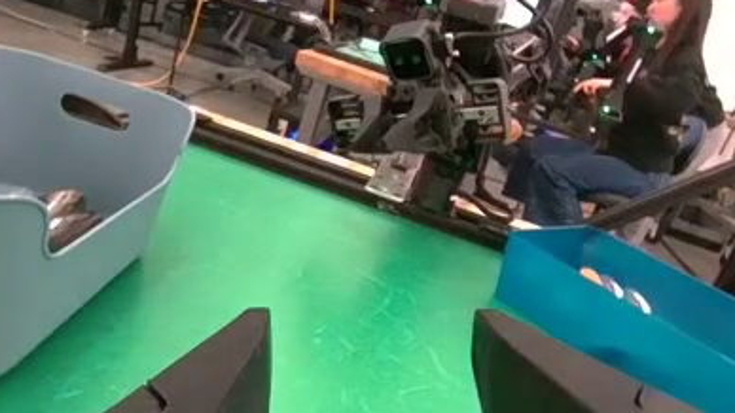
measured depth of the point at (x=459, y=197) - 80.6 cm.
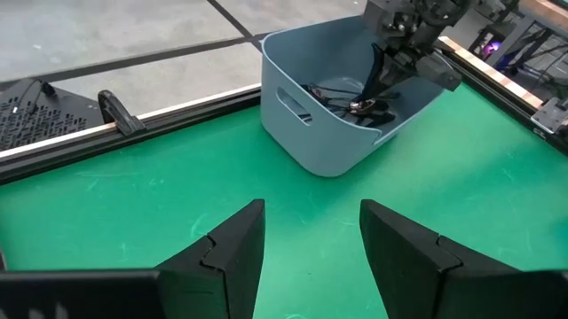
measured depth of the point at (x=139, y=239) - 28.1 cm.
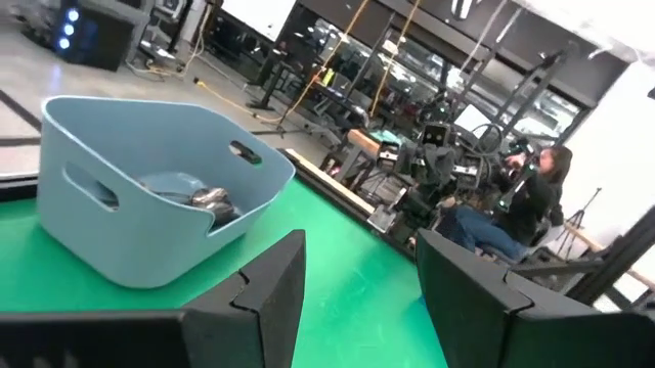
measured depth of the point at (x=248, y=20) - 519.9 cm.
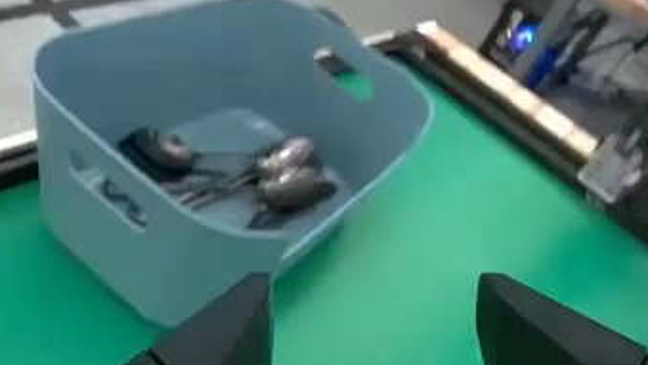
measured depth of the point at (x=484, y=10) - 377.6 cm.
